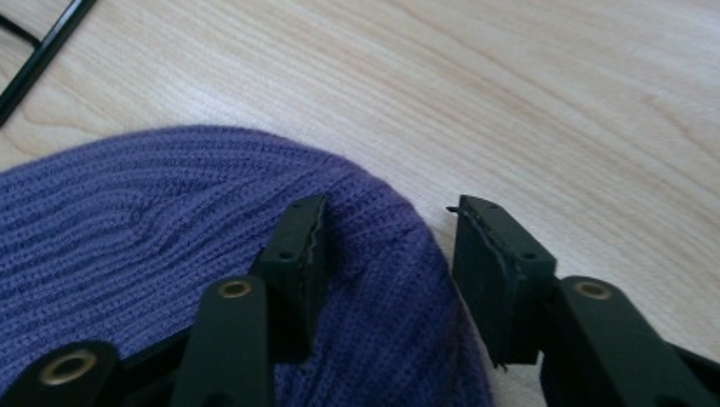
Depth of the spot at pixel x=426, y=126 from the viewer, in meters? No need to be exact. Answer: 0.13 meters
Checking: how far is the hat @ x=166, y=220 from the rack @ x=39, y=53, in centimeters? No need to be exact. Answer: 10 centimeters
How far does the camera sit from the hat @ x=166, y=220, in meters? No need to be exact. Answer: 0.10 meters
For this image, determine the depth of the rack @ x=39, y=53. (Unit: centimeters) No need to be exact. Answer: 14 centimeters
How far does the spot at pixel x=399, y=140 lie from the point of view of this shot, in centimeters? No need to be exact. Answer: 13 centimeters
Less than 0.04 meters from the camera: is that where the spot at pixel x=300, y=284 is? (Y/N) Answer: N
